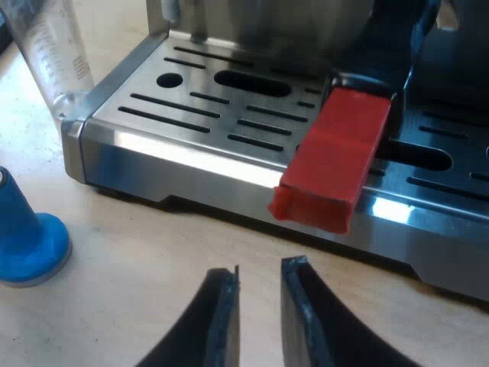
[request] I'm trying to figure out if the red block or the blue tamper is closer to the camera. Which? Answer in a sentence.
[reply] The red block is the nearer one.
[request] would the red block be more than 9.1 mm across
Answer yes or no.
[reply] Yes
